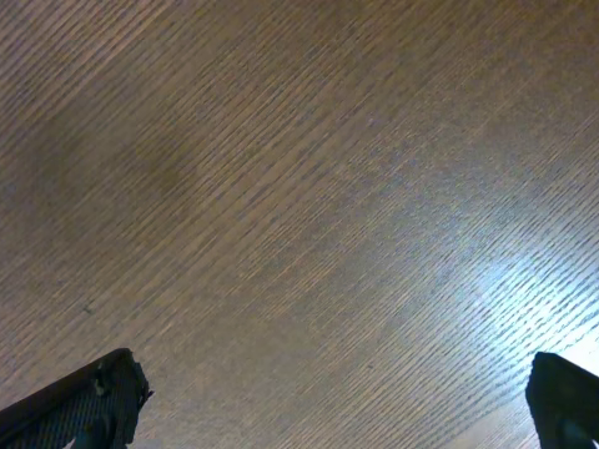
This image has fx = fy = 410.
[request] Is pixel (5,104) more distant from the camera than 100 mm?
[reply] yep
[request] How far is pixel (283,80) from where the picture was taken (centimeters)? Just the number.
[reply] 18.9
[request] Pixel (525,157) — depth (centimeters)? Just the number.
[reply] 19.8
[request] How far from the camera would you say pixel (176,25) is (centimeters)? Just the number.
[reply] 18.4
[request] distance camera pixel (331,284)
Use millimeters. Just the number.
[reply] 203
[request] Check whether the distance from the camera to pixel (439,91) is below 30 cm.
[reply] yep
